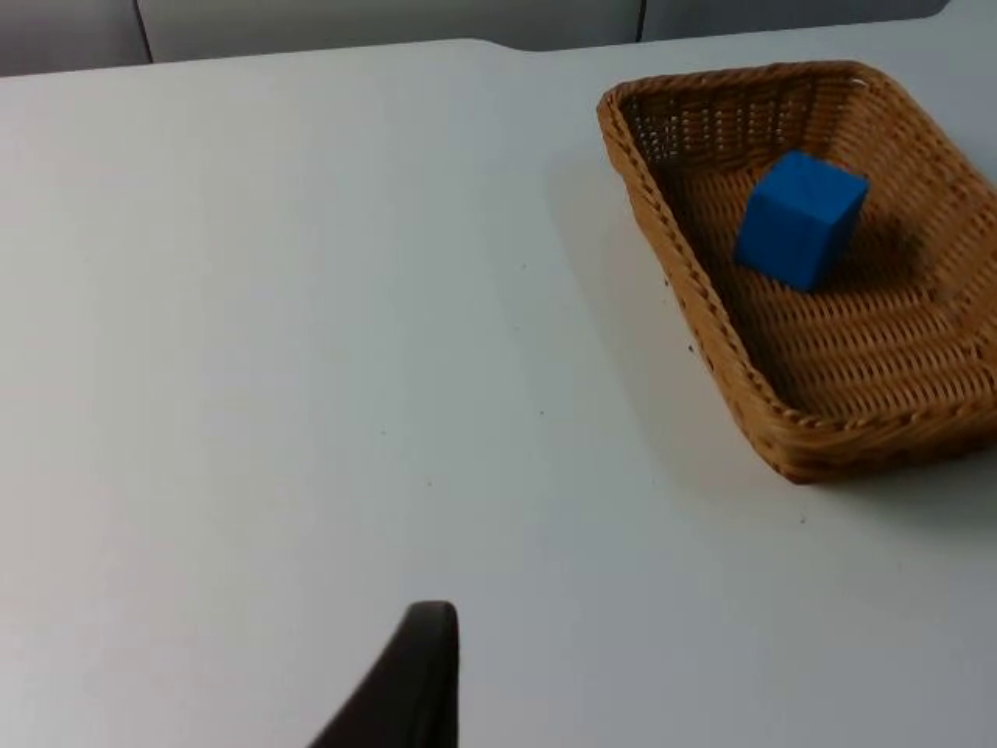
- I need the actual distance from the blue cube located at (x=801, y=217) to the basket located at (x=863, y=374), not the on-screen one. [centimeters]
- ~9.4 cm
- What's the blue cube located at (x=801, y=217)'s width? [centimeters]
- About 6.2 cm, judging by the image.
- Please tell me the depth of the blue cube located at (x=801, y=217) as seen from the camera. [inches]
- Its depth is about 21.1 in.
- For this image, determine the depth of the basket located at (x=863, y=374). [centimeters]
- Maybe 52.6 cm.
